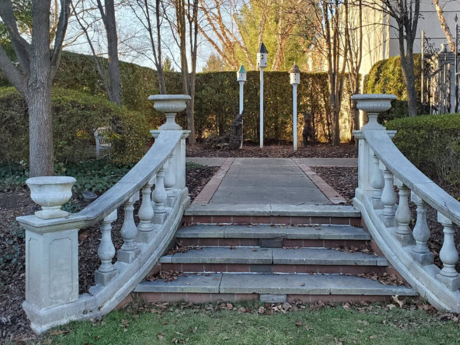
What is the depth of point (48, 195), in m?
2.689
